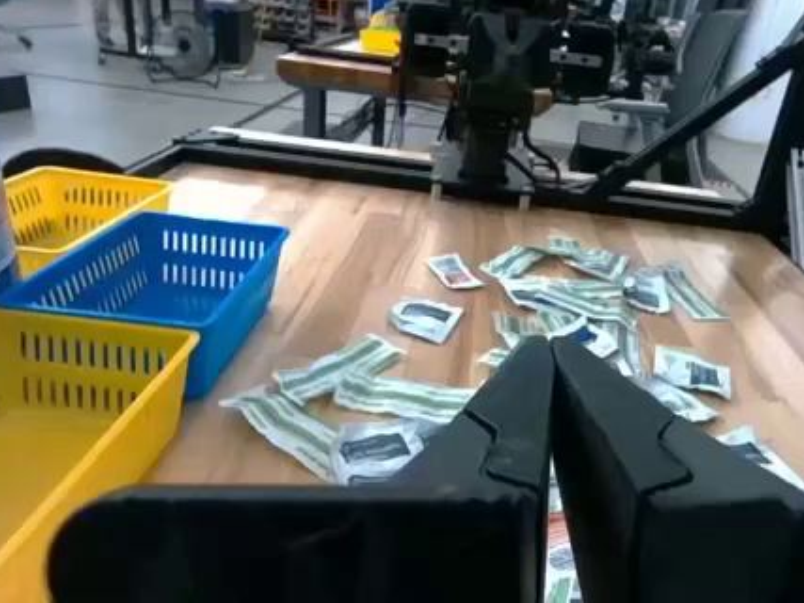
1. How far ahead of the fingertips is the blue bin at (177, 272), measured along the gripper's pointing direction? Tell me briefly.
About 33.0cm.
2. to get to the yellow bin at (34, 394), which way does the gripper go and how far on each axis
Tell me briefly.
I'd say 25.5cm left, 11.7cm down and 18.1cm forward.
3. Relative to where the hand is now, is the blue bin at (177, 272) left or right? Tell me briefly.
It's left for the blue bin at (177, 272).
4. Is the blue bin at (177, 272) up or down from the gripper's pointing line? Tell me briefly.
Move the gripper down.
